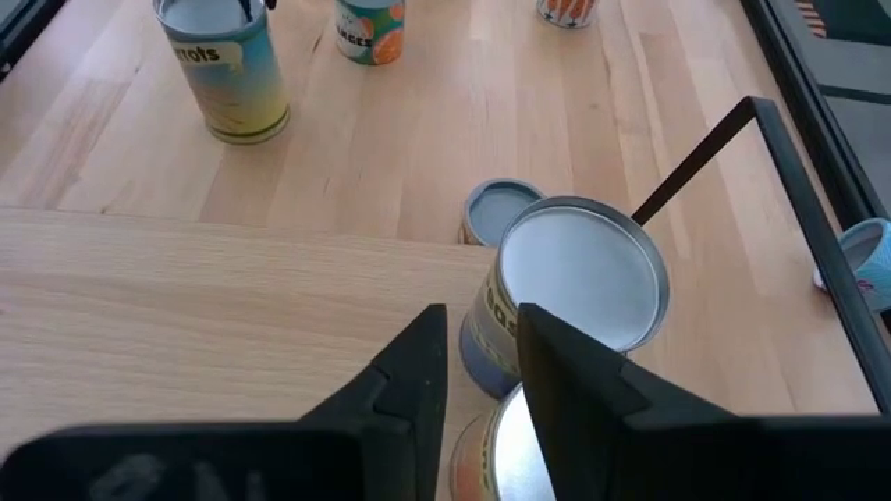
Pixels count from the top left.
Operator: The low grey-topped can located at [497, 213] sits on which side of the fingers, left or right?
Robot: right
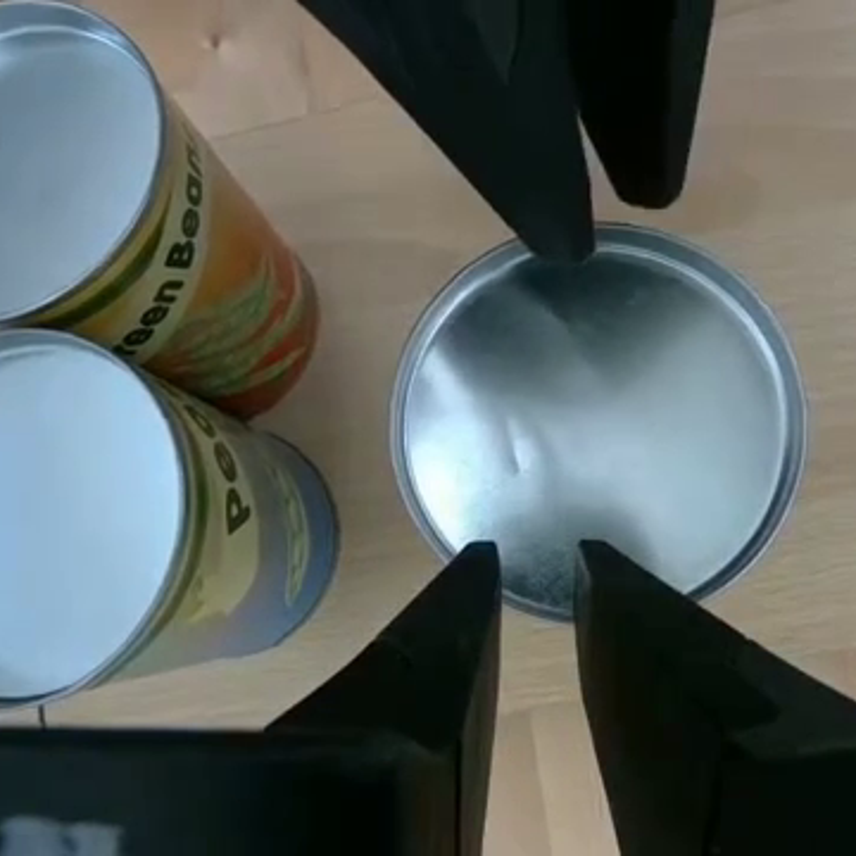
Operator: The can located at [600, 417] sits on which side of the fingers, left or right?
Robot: right
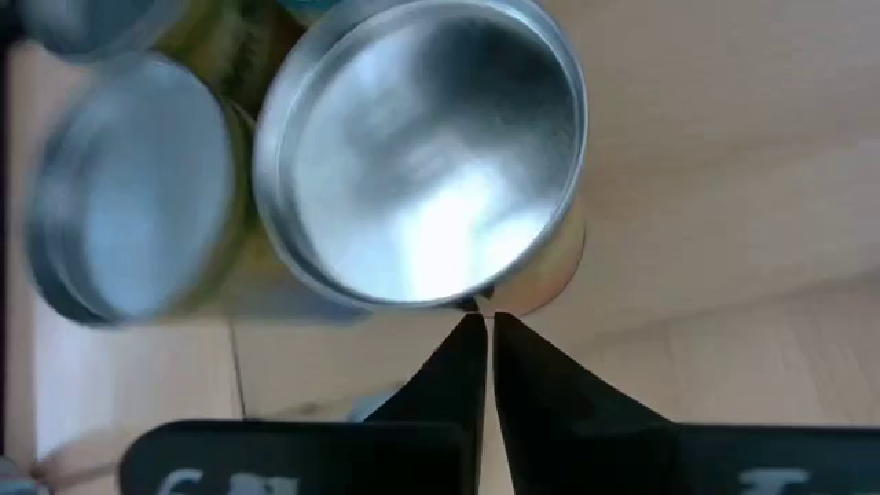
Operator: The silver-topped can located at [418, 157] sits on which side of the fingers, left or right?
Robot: left
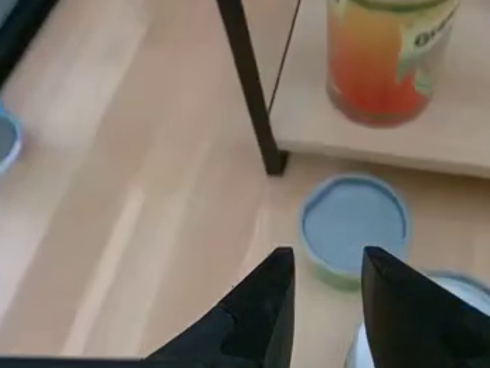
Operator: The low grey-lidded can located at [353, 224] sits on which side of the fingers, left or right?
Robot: right
